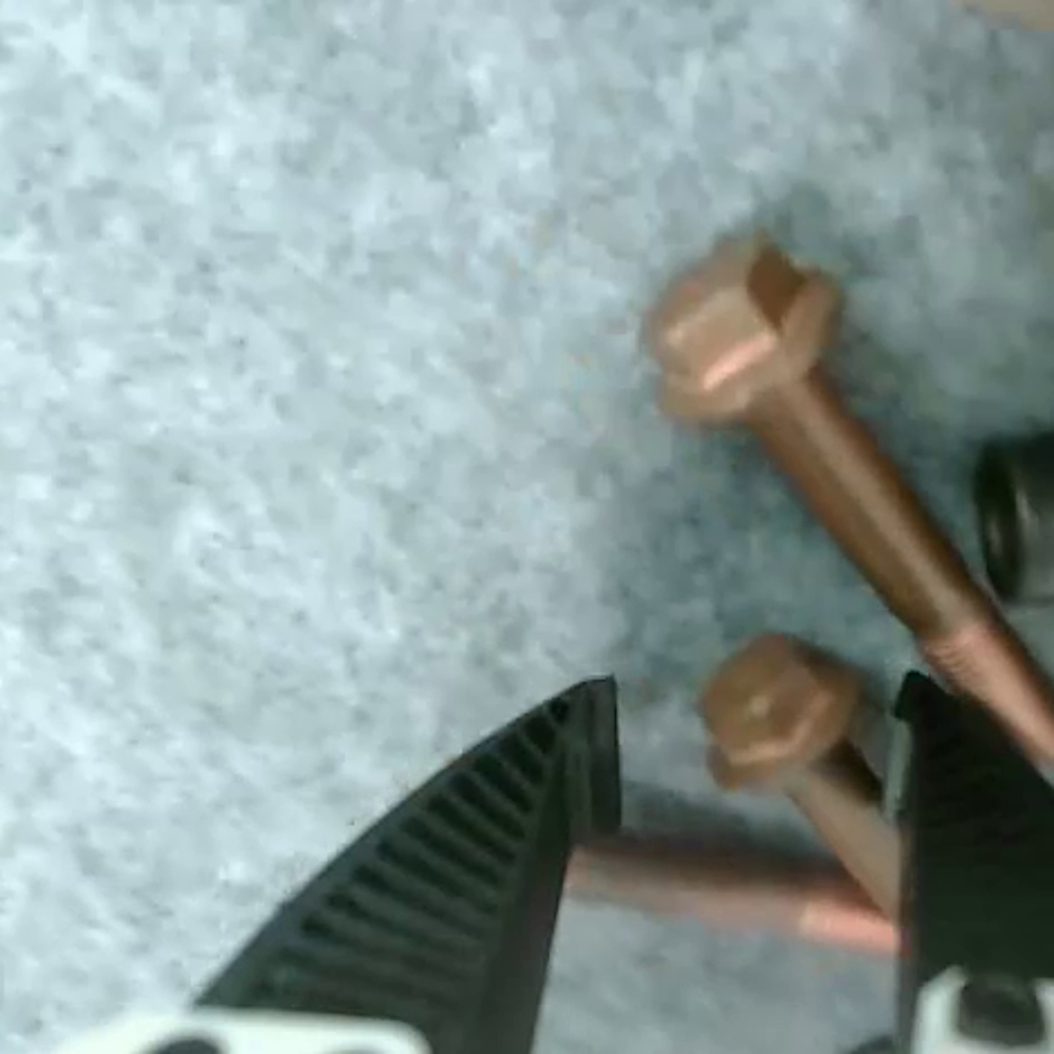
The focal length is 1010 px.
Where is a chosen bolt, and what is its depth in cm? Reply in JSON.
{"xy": [779, 705], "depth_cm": 11.5}
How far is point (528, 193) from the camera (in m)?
0.100
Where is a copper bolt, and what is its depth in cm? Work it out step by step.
Position in the image: (729, 886)
Endpoints: (729, 927), (742, 848)
Size in pixels = √((742 − 729)² + (927 − 848)²) = 80 px
True size ≈ 1.0 cm
Distance from the camera = focal length × true size / size in pixels = 1010 × 1.0 / 80 = 12.6 cm
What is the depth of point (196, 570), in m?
0.121
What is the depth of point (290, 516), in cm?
11.7
